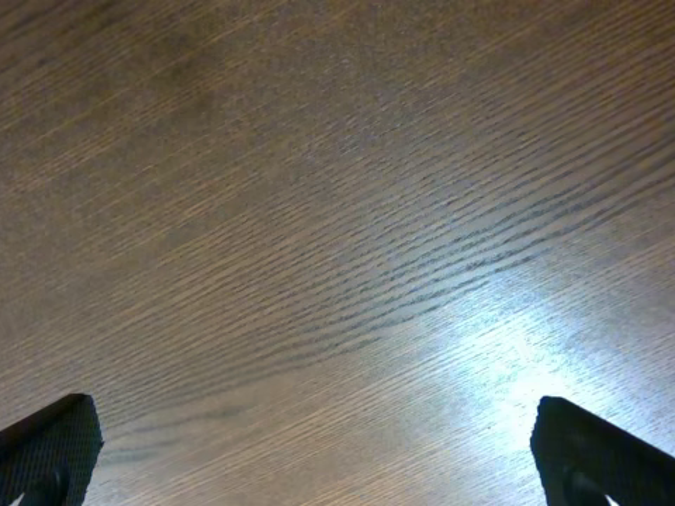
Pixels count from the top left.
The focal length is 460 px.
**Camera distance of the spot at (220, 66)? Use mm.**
about 175 millimetres

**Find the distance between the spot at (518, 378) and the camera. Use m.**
about 0.238 metres

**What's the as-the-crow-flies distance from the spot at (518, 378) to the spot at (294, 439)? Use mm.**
about 118 millimetres

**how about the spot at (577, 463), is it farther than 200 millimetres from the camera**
no

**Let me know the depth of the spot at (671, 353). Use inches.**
about 9.7 inches

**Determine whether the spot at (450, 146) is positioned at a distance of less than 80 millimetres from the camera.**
no

